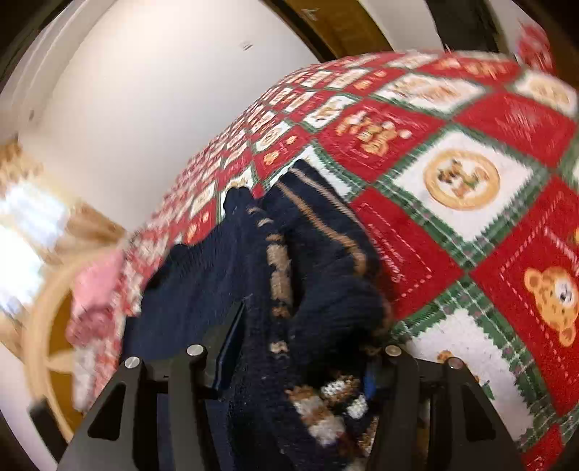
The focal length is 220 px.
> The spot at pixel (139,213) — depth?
191.2 cm
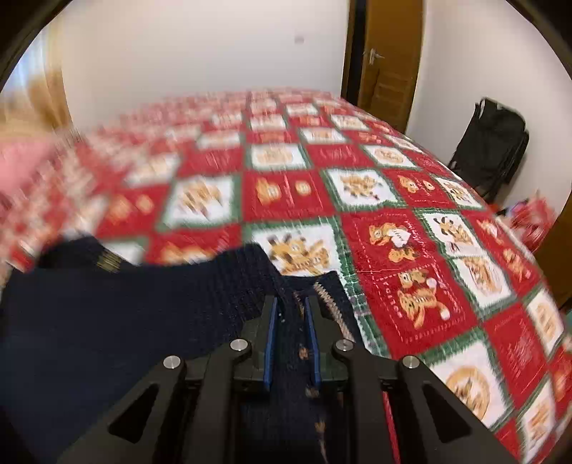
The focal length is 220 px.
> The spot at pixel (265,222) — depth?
20.0 cm
